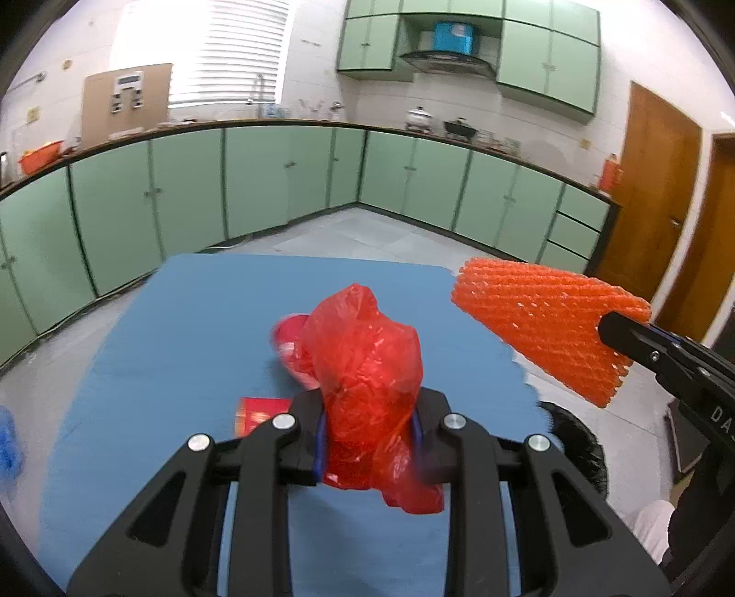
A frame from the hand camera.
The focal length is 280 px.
depth from camera for the point at (207, 125)
=> 41.4 inches
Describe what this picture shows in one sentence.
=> A black gripper holds a crumpled red bag over a blue surface in a kitchen with green cabinets, while another black gripper on the right holds an orange textured item.
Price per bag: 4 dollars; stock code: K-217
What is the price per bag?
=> The price per bag is 4 dollars.
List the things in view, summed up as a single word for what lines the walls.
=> Cabinets
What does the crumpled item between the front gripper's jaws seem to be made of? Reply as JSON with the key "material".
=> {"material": "plastic"}
the depth at the point at (546, 321)?
=> 5.3 inches
Say which is nearer to the lens: the crumpled red plastic bag at (367, 367) or the point at (417, 537).
=> The crumpled red plastic bag at (367, 367)
